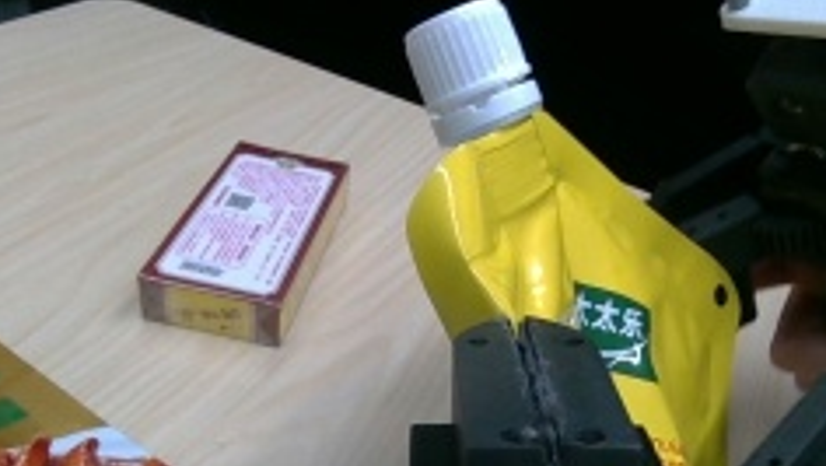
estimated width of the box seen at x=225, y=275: 63 mm
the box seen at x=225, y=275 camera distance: 310 mm
